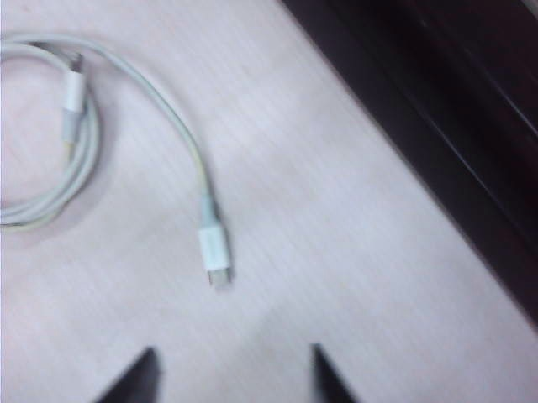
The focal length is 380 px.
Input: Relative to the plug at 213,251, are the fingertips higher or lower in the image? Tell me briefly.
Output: In the image, the fingertips appear lower than the plug at 213,251.
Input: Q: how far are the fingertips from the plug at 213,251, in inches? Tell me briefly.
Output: My estimate: 2.3 inches.
